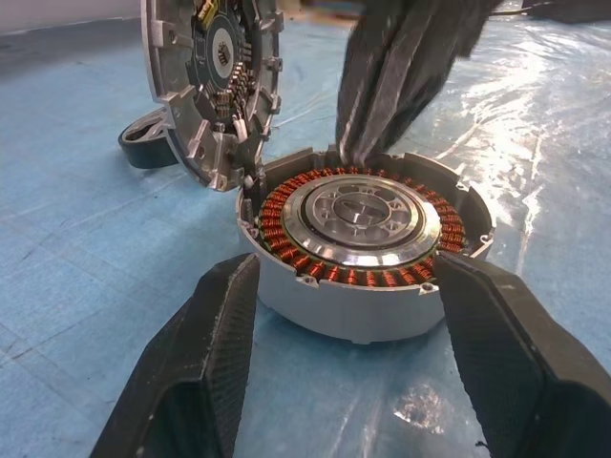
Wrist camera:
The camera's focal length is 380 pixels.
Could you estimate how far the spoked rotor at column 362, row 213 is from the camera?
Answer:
I'd estimate 5.7 inches.
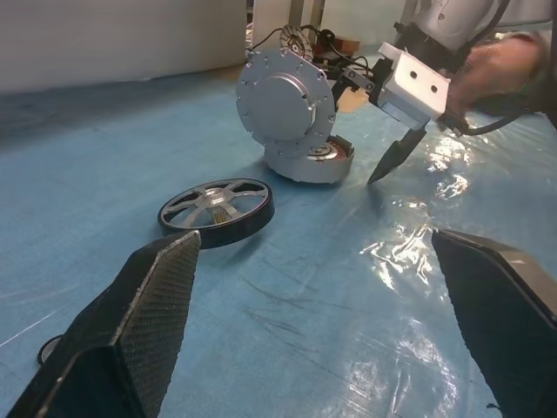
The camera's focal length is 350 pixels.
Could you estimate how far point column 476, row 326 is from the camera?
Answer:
I'd estimate 3.2 inches.
